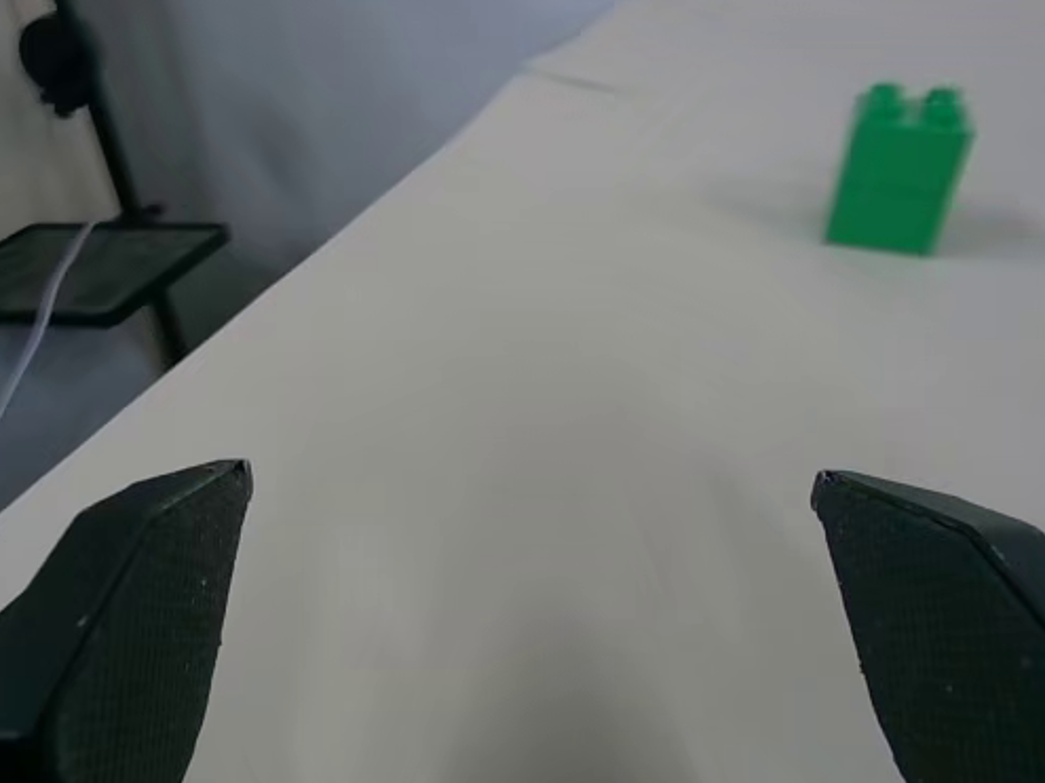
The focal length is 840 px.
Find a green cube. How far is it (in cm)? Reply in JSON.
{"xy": [908, 146], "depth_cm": 24.2}
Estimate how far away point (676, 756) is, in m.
0.128
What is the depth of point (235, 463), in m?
0.101
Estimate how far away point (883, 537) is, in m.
0.085
